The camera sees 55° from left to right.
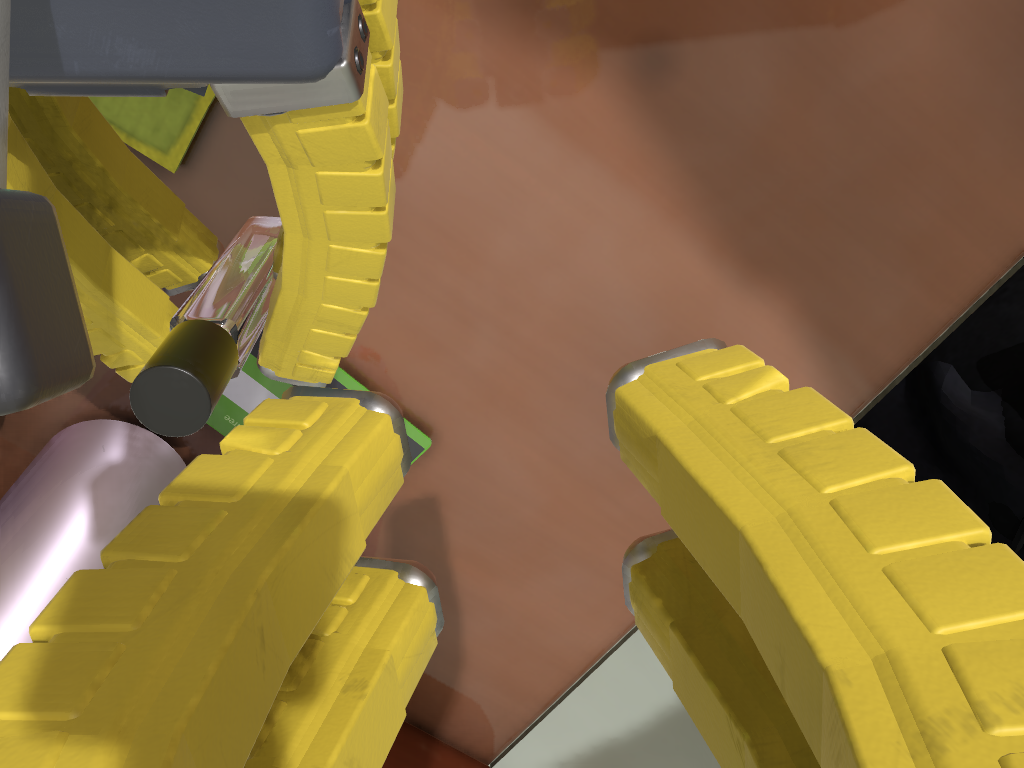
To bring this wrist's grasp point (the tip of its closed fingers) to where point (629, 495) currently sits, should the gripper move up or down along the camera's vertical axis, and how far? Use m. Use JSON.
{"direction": "down", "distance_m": 0.026}

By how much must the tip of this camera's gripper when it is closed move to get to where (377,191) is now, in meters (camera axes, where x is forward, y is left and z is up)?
(0.046, 0.028, 0.057)

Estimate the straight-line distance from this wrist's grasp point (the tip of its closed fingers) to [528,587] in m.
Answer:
0.28

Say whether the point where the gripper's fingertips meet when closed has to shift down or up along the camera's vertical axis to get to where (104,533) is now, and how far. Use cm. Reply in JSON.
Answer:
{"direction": "down", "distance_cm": 3.1}

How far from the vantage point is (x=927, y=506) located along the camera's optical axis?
0.10m

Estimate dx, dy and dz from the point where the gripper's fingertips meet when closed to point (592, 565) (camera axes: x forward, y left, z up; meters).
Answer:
(0.271, -0.033, -0.058)

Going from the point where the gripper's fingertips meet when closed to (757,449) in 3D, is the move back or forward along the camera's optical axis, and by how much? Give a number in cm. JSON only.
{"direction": "back", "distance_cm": 3.4}

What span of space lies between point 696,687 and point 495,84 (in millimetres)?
244

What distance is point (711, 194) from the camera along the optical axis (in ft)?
1.12

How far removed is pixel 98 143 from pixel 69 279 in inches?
5.16

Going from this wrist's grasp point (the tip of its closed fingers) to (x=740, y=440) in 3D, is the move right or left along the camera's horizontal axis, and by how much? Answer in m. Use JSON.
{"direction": "right", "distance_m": 0.025}

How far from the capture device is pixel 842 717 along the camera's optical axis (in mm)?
77

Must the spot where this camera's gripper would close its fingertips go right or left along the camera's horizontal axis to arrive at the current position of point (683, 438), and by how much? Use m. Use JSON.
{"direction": "right", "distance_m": 0.019}

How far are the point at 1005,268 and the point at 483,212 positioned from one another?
0.19m

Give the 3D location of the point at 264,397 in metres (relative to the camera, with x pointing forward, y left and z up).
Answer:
(0.373, 0.095, -0.005)

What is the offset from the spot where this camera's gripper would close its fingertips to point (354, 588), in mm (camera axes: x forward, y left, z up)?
(0, 25, -11)

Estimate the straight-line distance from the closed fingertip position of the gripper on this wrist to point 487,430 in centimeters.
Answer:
24.1

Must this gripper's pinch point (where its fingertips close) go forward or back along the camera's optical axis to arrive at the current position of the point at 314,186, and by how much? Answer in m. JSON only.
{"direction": "forward", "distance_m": 0.046}

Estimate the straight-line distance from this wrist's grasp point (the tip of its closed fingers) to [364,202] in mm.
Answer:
80

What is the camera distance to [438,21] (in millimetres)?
317
